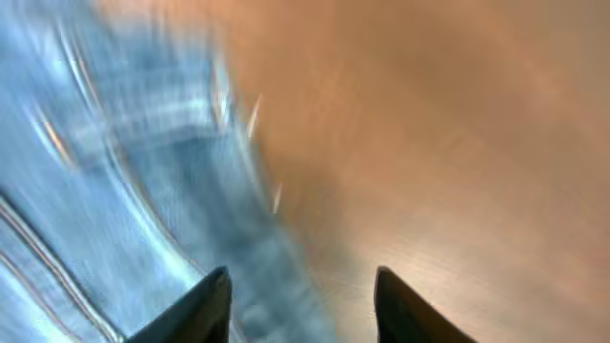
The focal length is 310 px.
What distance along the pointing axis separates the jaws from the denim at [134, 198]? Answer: 5.5 centimetres
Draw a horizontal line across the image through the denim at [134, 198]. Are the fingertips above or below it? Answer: below
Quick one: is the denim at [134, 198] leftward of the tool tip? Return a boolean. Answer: true
